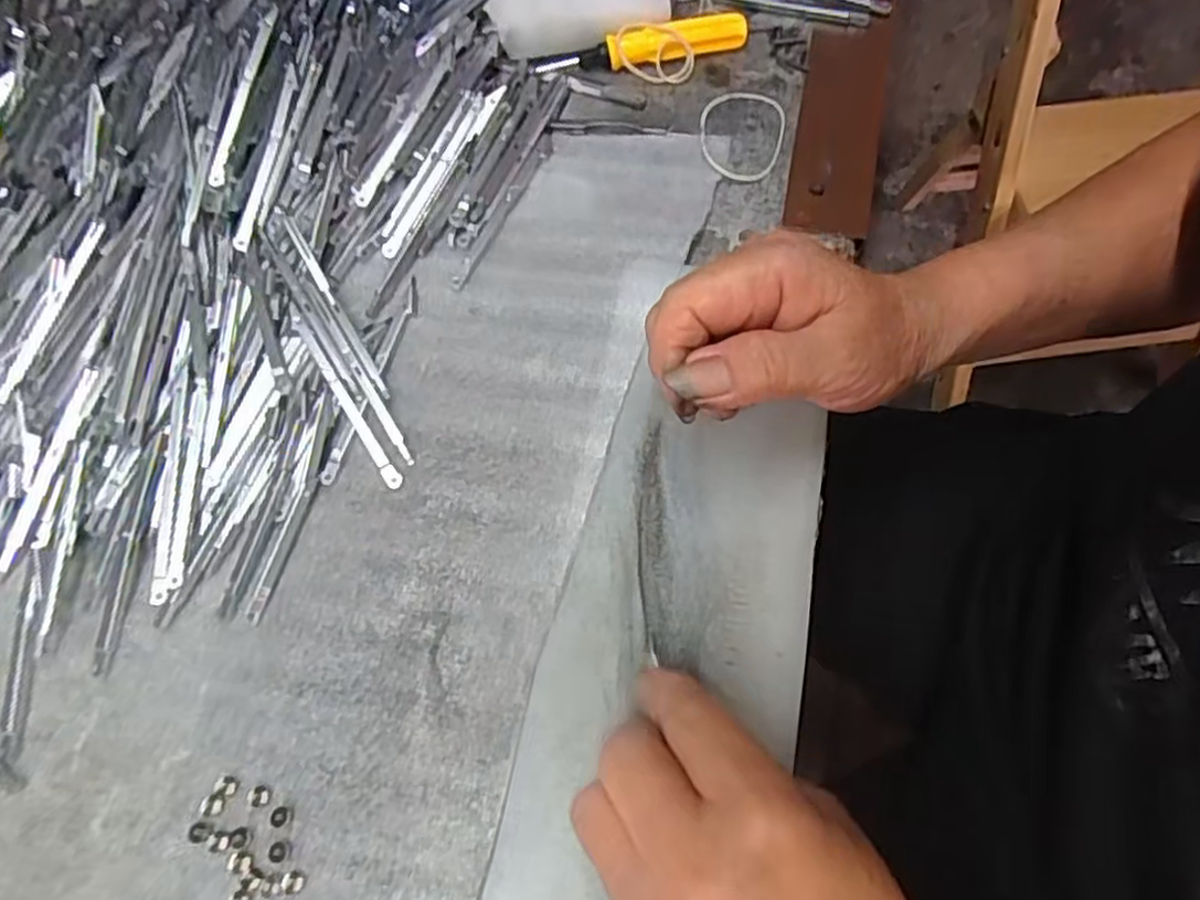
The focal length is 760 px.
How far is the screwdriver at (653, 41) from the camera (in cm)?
37.1
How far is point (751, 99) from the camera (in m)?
0.354
